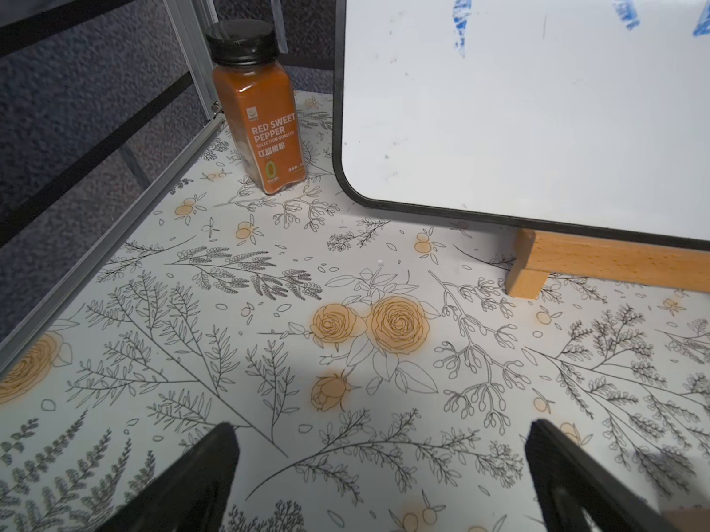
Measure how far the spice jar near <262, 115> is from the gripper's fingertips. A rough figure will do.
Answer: 21 centimeters
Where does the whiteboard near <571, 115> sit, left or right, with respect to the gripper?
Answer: Right
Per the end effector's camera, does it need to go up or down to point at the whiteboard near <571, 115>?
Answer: Up
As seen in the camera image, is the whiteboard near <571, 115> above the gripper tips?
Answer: Yes
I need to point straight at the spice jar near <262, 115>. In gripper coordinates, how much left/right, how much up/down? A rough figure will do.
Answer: Left: 8 centimeters, up: 8 centimeters
